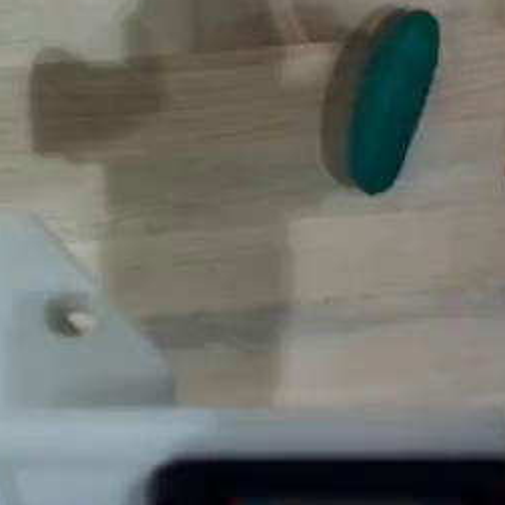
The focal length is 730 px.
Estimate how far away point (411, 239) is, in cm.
38.1
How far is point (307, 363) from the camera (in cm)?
38.1
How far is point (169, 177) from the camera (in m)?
0.37
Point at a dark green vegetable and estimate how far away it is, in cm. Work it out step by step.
Pixel: (391, 99)
Edges: (362, 189), (417, 11)
Apparent size = sqrt((417 - 362)^2 + (189 - 11)^2) = 186 px
Physical size: about 8.9 cm
Depth = focal length * physical size / apparent size = 730 * 8.9 / 186 = 34.9 cm
